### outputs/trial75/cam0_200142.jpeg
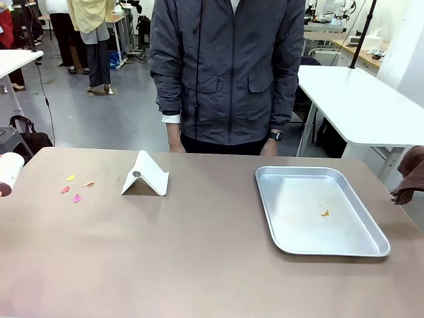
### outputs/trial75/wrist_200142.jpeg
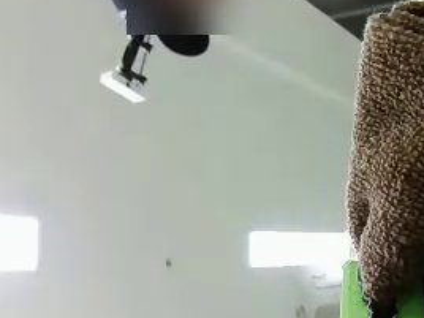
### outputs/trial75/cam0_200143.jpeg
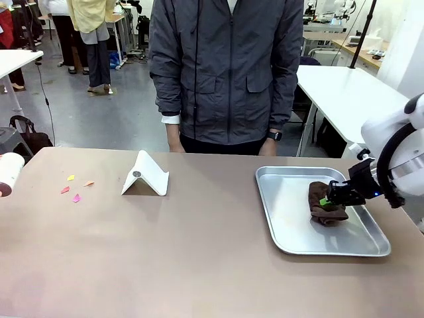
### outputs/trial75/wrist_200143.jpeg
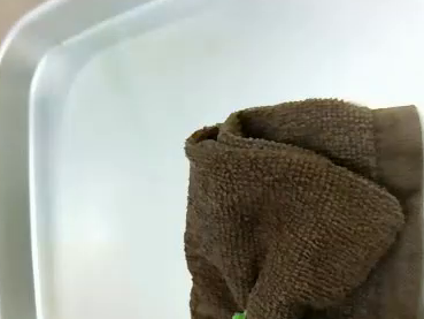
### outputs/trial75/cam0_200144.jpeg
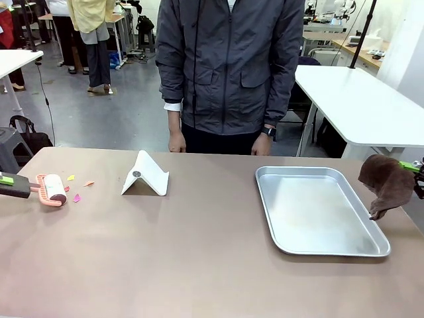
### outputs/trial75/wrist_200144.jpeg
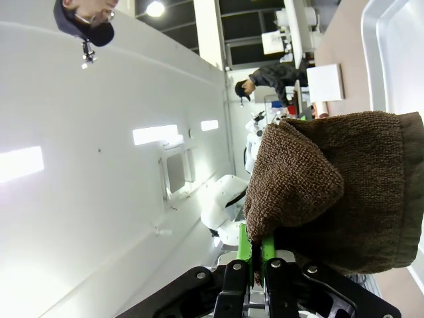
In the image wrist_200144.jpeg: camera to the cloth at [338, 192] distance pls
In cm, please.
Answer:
11 centimeters.
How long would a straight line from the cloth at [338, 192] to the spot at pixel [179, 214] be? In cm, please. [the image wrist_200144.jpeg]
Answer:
337 centimeters.
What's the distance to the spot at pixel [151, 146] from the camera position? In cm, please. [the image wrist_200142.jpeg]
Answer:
232 centimeters.
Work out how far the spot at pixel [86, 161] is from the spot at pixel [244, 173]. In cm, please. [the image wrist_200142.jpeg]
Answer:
96 centimeters.
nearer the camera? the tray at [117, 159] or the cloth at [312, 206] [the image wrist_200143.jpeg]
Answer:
The cloth.
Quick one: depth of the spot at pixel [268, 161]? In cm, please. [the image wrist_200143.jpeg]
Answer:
13 centimeters.
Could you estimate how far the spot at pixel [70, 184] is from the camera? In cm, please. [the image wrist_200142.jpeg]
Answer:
198 centimeters.
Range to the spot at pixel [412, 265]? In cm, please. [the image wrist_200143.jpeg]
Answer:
12 centimeters.
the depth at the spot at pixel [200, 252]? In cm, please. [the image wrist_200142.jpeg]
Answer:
248 centimeters.
